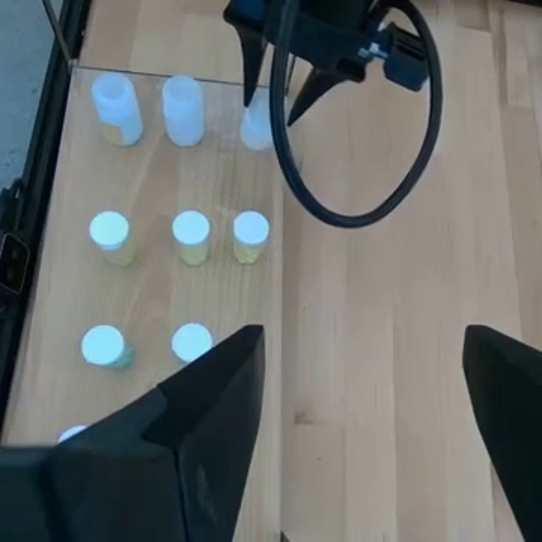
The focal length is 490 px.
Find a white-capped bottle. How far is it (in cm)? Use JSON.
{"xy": [184, 104], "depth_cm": 39.1}
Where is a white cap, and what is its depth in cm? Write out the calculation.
Location: (190, 339)
Opposite edges: (175, 352), (207, 329)
Apparent span = √((207 − 175)² + (352 − 329)²) = 39 px
Physical span ≈ 2.6 cm
Distance from the camera = focal length × physical span ÷ apparent span = 490 × 2.6 ÷ 39 = 32.7 cm
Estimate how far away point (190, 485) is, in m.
0.066
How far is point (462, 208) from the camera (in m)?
0.535
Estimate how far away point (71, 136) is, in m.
0.424
